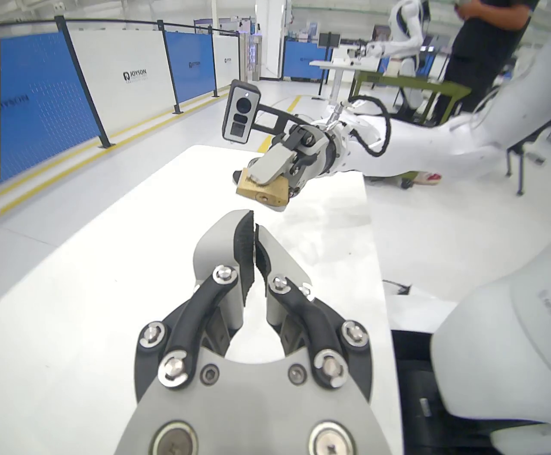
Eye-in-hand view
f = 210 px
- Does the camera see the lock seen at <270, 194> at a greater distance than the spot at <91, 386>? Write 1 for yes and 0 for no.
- 0
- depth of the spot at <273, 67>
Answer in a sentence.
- From the viewpoint of this photo, the spot at <273, 67> is 4.65 meters away.
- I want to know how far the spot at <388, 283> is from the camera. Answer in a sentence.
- Seen from the camera, the spot at <388, 283> lies at a depth of 1.07 meters.
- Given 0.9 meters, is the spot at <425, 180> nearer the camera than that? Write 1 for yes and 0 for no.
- 0
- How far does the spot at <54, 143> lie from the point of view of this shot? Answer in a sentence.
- From the viewpoint of this photo, the spot at <54, 143> is 1.72 meters away.
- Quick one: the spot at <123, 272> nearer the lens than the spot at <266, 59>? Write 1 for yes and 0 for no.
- 1
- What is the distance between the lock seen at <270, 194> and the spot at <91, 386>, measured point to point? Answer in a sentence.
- The Euclidean distance from the lock seen at <270, 194> to the spot at <91, 386> measures 0.30 meters.
